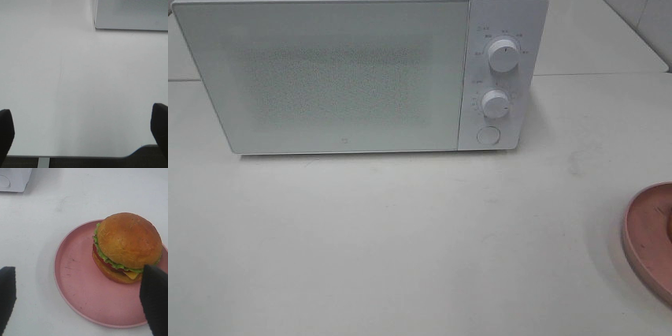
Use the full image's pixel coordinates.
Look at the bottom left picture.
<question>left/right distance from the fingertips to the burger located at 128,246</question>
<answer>Right 7.5 centimetres.</answer>
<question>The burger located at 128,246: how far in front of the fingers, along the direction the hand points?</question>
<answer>18.3 centimetres.</answer>
